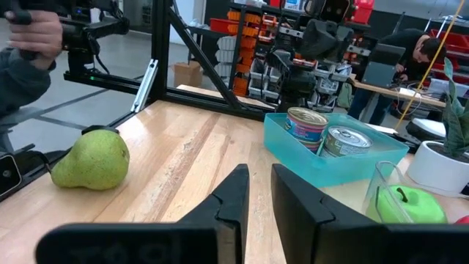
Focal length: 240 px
distance from fingertips to the green apple near (418, 202): 26.3 cm
camera-to-pear near (91, 169) distance: 29.1 cm
the pear near (91, 169) L-R distance from jaws: left 18.8 cm
